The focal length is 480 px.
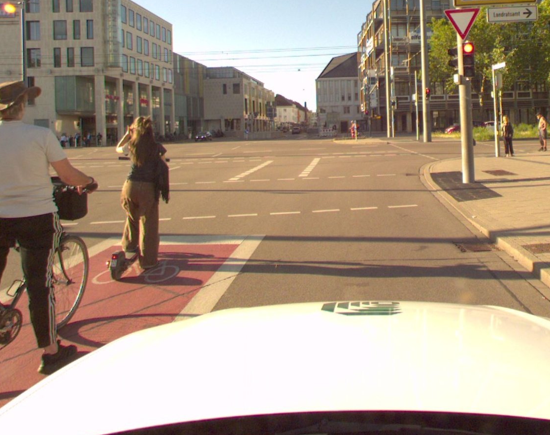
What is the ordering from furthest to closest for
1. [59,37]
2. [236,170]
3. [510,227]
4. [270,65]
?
[59,37] → [270,65] → [236,170] → [510,227]

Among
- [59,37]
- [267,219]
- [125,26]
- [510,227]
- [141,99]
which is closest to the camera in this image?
[510,227]

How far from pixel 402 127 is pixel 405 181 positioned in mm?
63139

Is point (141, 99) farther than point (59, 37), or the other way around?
point (141, 99)

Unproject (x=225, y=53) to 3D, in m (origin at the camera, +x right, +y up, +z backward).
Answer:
(-3.49, 11.36, -33.37)

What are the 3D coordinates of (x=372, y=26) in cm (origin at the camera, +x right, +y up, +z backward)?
(1389, 2680, -6432)

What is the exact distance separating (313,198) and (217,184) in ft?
12.0

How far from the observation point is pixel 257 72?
36.3 meters

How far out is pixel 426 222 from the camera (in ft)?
23.2

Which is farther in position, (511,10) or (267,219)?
(511,10)

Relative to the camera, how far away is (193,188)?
11785mm

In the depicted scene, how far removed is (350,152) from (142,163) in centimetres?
1809

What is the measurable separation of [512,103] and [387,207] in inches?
2496

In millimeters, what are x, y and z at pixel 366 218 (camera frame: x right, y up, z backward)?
(1463, -25, -7545)

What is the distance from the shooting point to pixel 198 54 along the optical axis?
3358 centimetres

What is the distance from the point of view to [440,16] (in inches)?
398

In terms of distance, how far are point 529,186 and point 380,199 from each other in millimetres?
3250

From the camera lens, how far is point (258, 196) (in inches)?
408

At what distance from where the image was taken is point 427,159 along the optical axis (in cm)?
1744

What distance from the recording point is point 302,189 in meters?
10.9

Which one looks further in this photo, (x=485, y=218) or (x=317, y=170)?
(x=317, y=170)

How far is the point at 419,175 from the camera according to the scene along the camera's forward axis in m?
12.7

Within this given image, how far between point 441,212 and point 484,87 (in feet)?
186
